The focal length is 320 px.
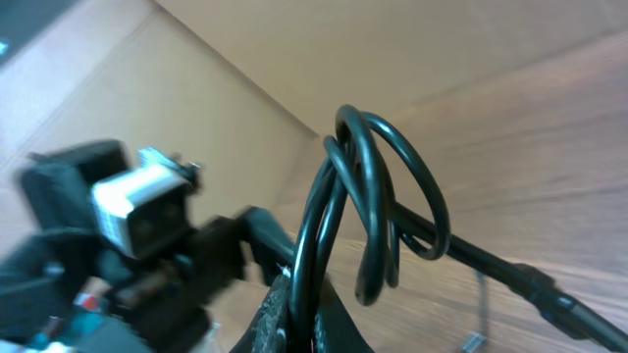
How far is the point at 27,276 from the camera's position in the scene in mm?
236

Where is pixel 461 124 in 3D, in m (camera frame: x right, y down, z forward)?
(0.299, -0.100, 0.629)

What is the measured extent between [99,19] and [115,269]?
2.669 feet

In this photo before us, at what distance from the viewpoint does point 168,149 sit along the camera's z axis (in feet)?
2.872

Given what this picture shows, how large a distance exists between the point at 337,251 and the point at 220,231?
0.508m

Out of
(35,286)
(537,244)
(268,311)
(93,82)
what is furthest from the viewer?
(93,82)

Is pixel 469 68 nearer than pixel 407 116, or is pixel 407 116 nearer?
pixel 469 68

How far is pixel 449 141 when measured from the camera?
0.625 meters

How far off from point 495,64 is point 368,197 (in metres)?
0.671

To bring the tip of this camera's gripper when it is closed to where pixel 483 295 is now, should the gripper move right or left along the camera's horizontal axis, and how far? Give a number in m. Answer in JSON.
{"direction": "right", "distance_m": 0.227}

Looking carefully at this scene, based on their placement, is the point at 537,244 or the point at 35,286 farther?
the point at 537,244

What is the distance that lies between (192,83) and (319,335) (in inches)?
38.50

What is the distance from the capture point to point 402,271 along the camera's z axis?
540mm

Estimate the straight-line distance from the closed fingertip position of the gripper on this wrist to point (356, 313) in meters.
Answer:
0.524

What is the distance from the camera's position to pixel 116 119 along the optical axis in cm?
78.3

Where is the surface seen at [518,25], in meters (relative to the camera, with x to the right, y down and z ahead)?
(0.352, -0.252, 0.535)

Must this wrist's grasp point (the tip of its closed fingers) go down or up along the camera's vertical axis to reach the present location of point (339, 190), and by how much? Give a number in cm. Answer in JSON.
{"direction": "up", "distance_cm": 3.0}

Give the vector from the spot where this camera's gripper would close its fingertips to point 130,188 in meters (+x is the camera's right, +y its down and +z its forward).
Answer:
(-0.100, -0.027, 0.082)

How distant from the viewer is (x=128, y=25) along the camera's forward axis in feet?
2.694

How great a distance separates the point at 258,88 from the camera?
3.562 feet

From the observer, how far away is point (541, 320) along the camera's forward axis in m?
0.353

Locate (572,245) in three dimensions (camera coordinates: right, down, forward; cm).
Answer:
(30.7, 8.4, 37.0)

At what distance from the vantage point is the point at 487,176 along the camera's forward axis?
1.688 ft

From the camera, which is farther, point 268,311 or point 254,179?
point 254,179

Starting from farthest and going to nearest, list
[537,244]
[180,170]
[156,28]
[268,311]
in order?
1. [156,28]
2. [537,244]
3. [180,170]
4. [268,311]

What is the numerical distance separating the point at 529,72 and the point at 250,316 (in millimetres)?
838

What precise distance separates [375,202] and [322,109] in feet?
3.115
